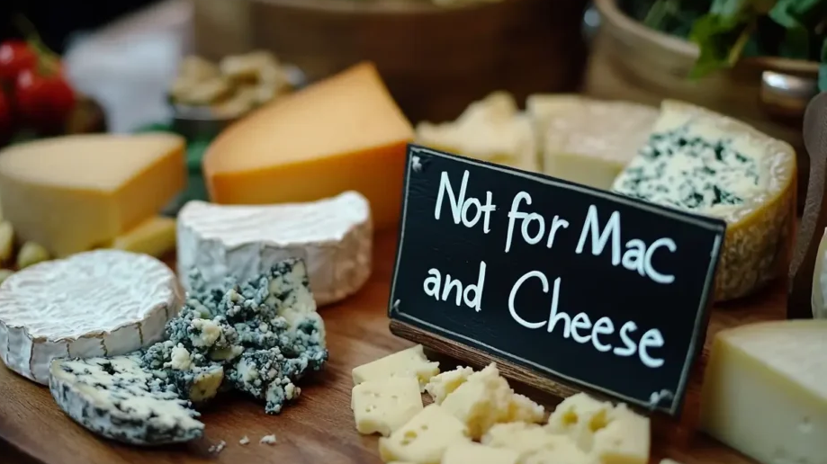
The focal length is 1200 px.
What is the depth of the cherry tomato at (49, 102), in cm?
79.4
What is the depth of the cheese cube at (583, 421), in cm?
53.0
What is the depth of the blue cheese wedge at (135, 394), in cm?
54.7
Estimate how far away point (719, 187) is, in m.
0.644
